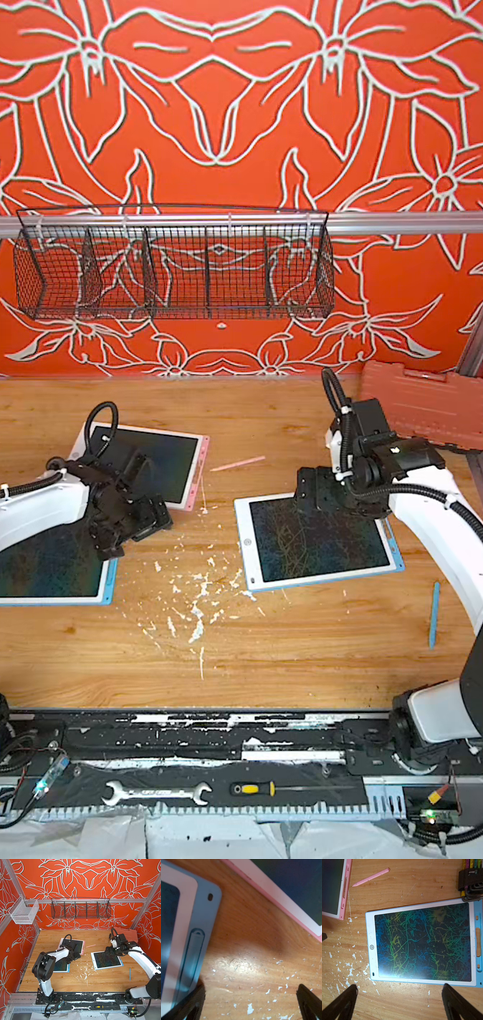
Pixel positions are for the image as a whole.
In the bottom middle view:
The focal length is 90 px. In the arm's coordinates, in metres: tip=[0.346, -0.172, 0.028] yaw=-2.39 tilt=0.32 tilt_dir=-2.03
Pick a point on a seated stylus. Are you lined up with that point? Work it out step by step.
Seated stylus: pixel (193, 959)
Going straight down, the gripper lands at: (246, 980)
Gap right in the image ≈ -0.046 m
Gap up in the image ≈ 0.035 m
Image right, in the arm's axes = (cos(yaw), sin(yaw)) = (cos(-2.39), sin(-2.39)) = (-0.731, -0.683)
Image up, in the arm's axes = (-sin(yaw), cos(yaw)) = (0.683, -0.731)
Move = gap right * image right + gap up * image up = -0.046 * (-0.731, -0.683) + 0.035 * (0.683, -0.731) = (0.058, 0.006) m
New position = tip + move = (0.346, -0.172) + (0.058, 0.006) = (0.404, -0.166) m
Length of the move = sqrt(0.058^2 + 0.006^2) = 0.058 m
Lined up (within 0.02 m)? 0.058 >= 0.02, so no
